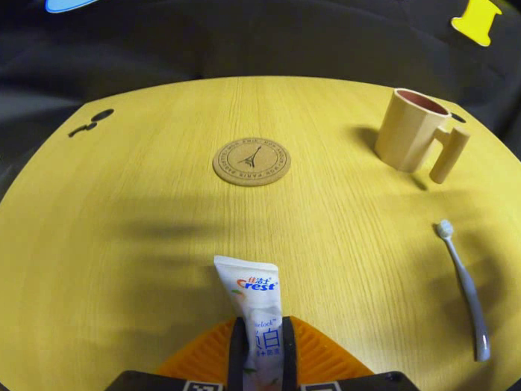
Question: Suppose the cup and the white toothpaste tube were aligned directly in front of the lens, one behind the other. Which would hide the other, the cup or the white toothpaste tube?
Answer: the white toothpaste tube

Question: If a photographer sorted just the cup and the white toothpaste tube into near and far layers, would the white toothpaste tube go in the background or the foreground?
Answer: the foreground

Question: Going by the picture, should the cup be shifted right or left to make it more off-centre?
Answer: right

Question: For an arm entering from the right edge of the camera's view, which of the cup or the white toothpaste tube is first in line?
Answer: the cup

